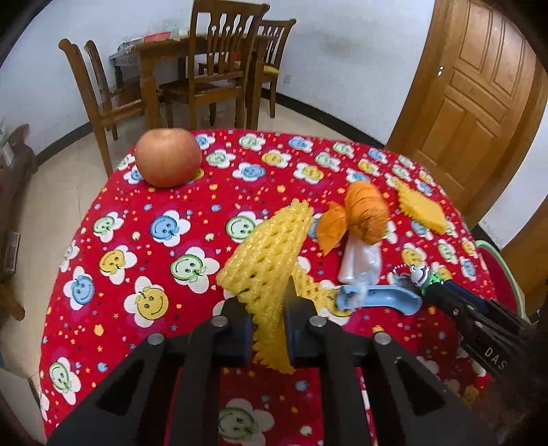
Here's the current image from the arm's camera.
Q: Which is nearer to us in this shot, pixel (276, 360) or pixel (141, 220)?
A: Pixel (276, 360) sits closer.
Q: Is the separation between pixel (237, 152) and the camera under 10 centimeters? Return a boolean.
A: false
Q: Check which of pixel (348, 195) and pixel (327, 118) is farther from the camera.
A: Pixel (327, 118) is more distant.
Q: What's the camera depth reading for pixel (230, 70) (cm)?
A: The camera is 86.1 centimeters from pixel (230, 70).
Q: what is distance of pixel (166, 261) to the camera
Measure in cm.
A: It's roughly 15.6 centimeters from the lens.
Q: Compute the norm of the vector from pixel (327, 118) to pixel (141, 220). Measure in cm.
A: Around 185.1 centimeters.
